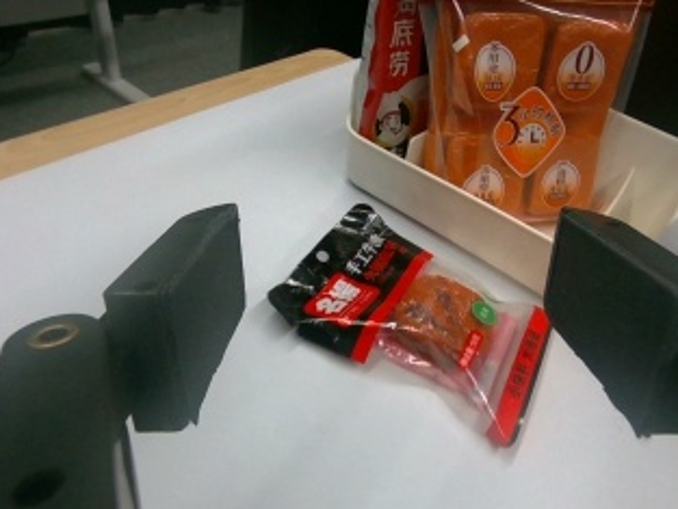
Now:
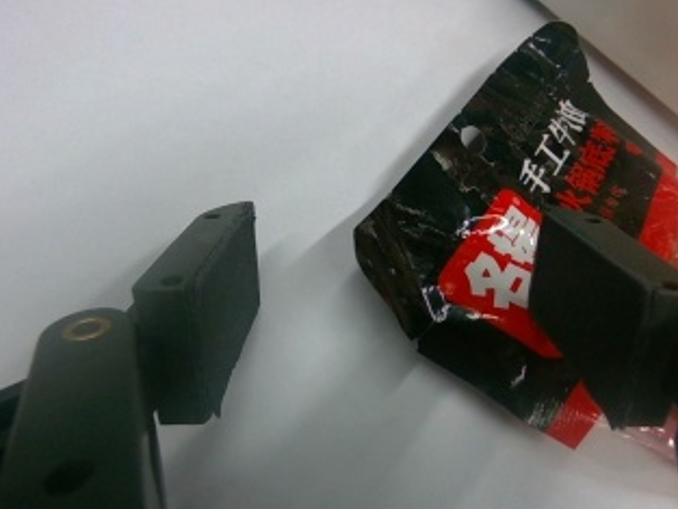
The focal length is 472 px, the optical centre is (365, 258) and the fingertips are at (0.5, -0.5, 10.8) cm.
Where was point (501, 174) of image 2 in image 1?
[336, 267]
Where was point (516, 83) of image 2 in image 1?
[345, 231]
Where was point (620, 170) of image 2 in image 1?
[395, 260]
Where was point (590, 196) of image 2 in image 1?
[379, 272]
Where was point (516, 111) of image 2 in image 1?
[346, 242]
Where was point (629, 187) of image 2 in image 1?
[398, 266]
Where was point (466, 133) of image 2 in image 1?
[319, 253]
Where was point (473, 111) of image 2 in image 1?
[324, 244]
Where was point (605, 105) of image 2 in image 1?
[395, 233]
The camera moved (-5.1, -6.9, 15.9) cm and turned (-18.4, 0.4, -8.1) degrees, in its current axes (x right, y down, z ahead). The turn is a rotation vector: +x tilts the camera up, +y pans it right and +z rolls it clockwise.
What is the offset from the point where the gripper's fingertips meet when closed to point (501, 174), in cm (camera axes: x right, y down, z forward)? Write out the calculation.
In image 1: (336, 267)
Lens distortion: small
Without the rotation = (336, 267) rotated by (18.4, -0.4, 8.1) degrees = (341, 107)
Shift in x = 341 - 501 = -160 px
Pixels from centre = 341 - 365 = -24 px
Depth = (focal length * move right - pixels from centre * move ahead) / shift = (472 * (-5.1) - (-24) * 15.9) / (-160) = (-2407.2 - (-381.6)) / (-160) = -2025.6 / (-160) = 12.7 cm
Right of the camera = (x - centre x) * depth / focal length = (501 - 365) * 12.7 / 472 = 3.7 cm
Down from the camera = (y - centre y) * depth / focal length = (174 - 258) * 12.7 / 472 = -2.3 cm
Offset = (right, down, depth) - fingertips = (3.7, -2.3, 12.7) - (0.5, -0.5, 10.8) = (3.2, -1.8, 1.9) cm
Between the fingers? no
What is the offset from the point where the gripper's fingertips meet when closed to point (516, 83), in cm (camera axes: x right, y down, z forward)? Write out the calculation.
In image 1: (345, 231)
Lens distortion: small
Without the rotation = (345, 231) rotated by (18.4, -0.4, 8.1) degrees = (356, 68)
Shift in x = 356 - 516 = -160 px
Pixels from centre = 356 - 365 = -9 px
Depth = (focal length * move right - pixels from centre * move ahead) / shift = (472 * (-5.1) - (-9) * 15.9) / (-160) = (-2407.2 - (-143.1)) / (-160) = -2264.1 / (-160) = 14.2 cm
Right of the camera = (x - centre x) * depth / focal length = (516 - 365) * 14.2 / 472 = 4.5 cm
Down from the camera = (y - centre y) * depth / focal length = (83 - 258) * 14.2 / 472 = -5.3 cm
Offset = (right, down, depth) - fingertips = (4.5, -5.3, 14.2) - (0.5, -0.5, 10.8) = (4.0, -4.8, 3.4) cm
Between the fingers? no
